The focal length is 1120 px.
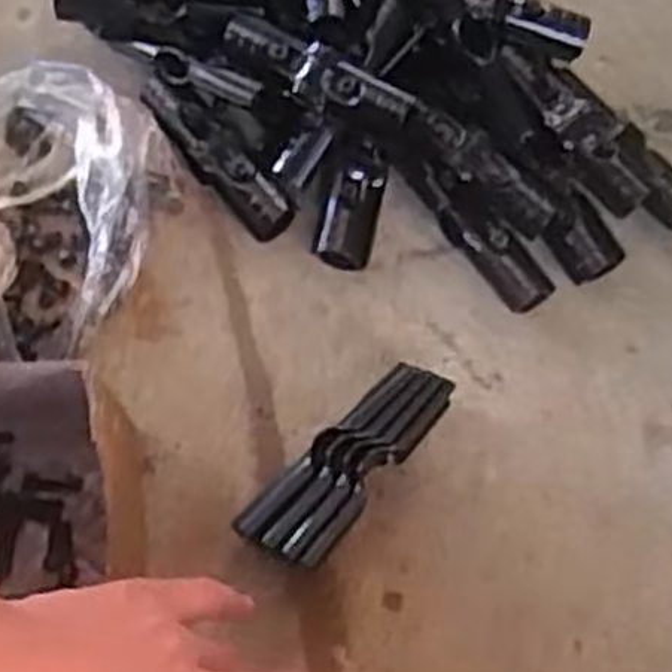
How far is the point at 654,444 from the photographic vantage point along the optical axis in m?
0.652

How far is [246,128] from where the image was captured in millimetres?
697

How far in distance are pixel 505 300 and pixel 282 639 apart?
23.2 cm

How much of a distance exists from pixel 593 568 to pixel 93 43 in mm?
456

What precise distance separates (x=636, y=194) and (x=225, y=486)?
303 mm

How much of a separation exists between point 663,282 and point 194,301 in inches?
11.29

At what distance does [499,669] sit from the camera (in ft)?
1.970

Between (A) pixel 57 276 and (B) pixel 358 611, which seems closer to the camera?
(B) pixel 358 611

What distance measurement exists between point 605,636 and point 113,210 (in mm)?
364

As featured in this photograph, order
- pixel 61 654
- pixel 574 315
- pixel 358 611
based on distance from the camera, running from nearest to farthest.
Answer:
pixel 61 654 < pixel 358 611 < pixel 574 315

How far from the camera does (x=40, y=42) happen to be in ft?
2.440

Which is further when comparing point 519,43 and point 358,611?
point 519,43

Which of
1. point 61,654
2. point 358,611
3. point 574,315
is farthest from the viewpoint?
point 574,315

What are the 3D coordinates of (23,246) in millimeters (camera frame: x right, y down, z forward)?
(-191, -55, 682)

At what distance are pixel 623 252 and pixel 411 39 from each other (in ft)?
0.608

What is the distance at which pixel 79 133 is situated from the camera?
2.201ft

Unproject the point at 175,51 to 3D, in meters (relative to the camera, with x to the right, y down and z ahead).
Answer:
(-0.101, -0.178, 0.692)

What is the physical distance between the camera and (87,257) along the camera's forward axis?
2.228 feet

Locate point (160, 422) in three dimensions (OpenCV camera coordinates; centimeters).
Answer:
(-10.1, 4.9, 64.5)

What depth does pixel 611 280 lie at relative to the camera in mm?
680

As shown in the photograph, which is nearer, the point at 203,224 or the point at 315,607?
the point at 315,607

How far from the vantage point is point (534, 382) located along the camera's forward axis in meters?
0.663

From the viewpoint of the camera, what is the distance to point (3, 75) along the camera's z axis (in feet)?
2.300
